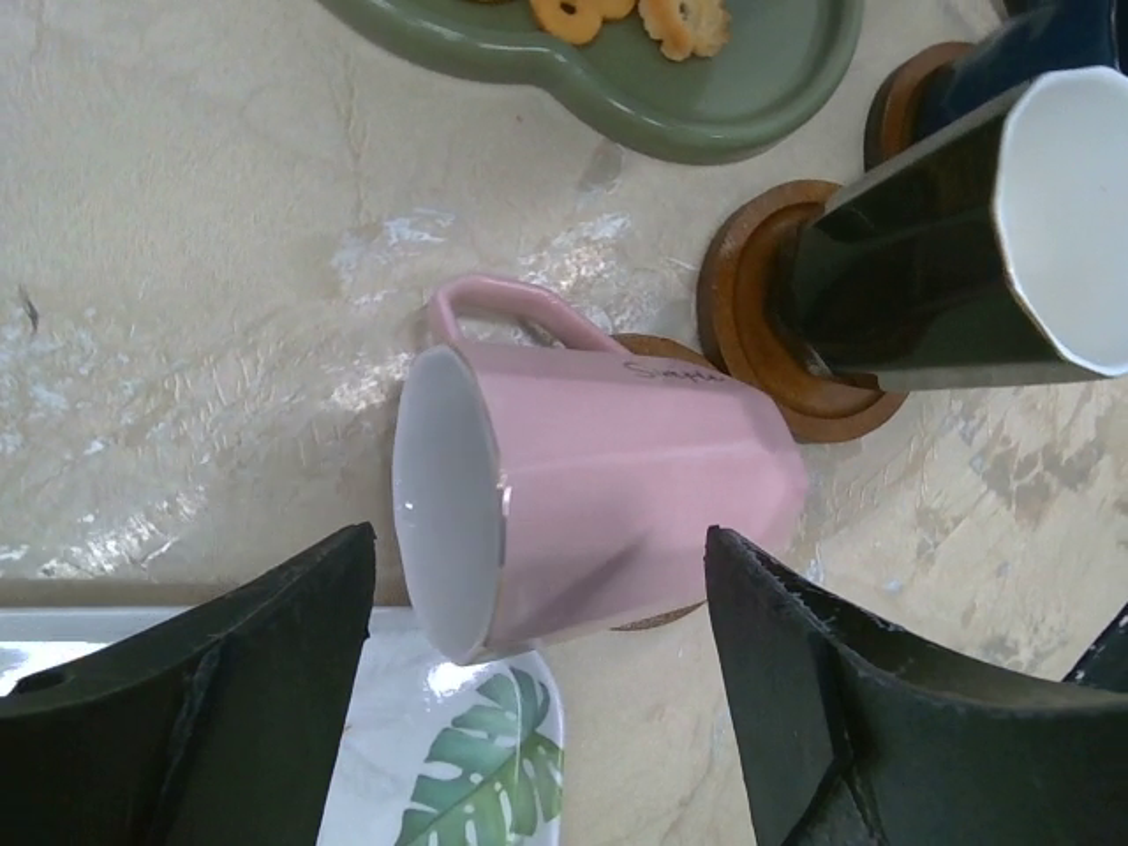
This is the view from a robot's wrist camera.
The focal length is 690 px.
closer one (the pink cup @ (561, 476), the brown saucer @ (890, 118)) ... the pink cup
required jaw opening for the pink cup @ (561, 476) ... 12 cm
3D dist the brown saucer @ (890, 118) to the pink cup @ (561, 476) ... 25 cm
